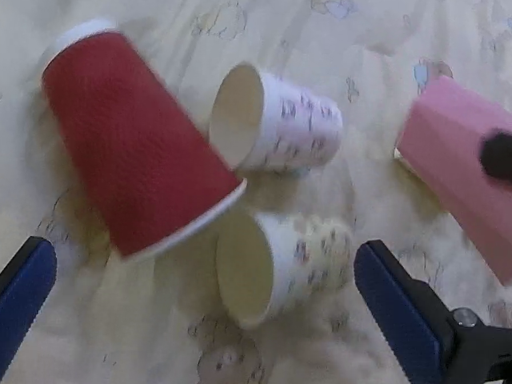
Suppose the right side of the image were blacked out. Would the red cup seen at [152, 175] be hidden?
no
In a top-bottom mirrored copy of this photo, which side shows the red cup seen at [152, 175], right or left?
left
